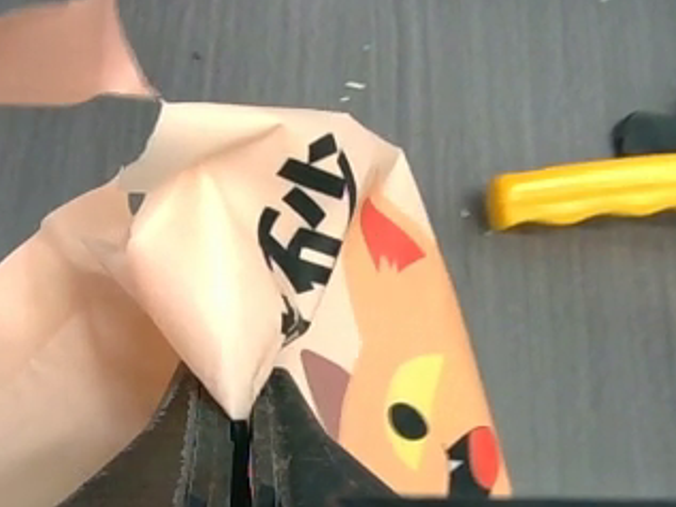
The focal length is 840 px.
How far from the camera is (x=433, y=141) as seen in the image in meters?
0.362

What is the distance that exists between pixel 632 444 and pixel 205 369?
24.5 cm

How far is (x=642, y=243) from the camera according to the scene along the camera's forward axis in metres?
0.358

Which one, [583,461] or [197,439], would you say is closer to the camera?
[197,439]

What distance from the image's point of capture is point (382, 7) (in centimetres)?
38.6

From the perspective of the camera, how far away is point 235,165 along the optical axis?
0.137 m

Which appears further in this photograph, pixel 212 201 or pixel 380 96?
pixel 380 96

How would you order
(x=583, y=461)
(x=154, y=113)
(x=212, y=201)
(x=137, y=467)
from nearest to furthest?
(x=137, y=467) < (x=212, y=201) < (x=583, y=461) < (x=154, y=113)

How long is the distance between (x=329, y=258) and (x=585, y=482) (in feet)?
0.686

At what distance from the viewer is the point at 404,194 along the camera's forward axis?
0.190 m

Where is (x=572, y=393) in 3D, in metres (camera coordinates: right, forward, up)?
(0.089, 0.328, -0.054)

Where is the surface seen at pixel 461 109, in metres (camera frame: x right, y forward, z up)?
(0.053, 0.370, 0.062)

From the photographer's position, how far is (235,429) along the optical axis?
0.389 feet

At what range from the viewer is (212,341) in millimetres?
124

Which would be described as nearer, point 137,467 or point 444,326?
point 137,467

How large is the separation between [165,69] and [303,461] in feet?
0.948

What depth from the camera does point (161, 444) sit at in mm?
100

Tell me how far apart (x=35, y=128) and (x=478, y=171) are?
0.607ft

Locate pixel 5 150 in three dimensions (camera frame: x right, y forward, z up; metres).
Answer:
(-0.135, 0.330, 0.042)

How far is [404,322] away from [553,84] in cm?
23.2

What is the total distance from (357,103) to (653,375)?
16.2cm

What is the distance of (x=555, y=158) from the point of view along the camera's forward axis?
36.8cm

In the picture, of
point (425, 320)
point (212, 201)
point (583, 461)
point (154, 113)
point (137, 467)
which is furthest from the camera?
point (154, 113)
